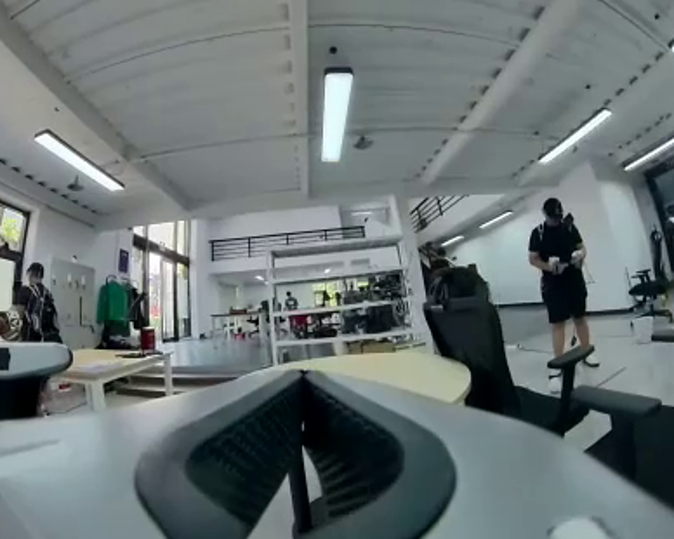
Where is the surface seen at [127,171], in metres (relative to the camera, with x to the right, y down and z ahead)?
(-2.603, -1.184, 2.506)

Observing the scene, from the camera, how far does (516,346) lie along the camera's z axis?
11.400 feet

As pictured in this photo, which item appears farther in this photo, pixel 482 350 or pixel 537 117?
pixel 537 117

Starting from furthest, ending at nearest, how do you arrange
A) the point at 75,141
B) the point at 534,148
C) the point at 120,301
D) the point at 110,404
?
the point at 120,301 > the point at 534,148 > the point at 110,404 > the point at 75,141

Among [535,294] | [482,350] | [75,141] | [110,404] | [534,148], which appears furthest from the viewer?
[535,294]

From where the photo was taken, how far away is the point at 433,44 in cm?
155.3

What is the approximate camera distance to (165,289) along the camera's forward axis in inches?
189.86

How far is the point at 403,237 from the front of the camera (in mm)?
3646

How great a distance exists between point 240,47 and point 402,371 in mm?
2213

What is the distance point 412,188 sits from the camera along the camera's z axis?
3985 mm

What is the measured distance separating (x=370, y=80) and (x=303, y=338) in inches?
115.92

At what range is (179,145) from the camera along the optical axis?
2301mm

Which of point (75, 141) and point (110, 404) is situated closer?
point (75, 141)

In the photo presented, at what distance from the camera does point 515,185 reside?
4.138 metres

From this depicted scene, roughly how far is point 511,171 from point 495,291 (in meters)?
2.731

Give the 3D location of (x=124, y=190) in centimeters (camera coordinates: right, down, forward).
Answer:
(-305.0, -108.4, 292.3)

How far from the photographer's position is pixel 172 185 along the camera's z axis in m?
3.062

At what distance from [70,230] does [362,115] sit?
456.4 cm

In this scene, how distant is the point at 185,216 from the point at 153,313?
2.444 meters

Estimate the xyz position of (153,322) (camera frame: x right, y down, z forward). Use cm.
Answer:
(-372.0, 117.7, 460.0)

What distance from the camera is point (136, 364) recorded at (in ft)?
4.683

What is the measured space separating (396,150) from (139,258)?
5.174m

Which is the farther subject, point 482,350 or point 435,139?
point 435,139
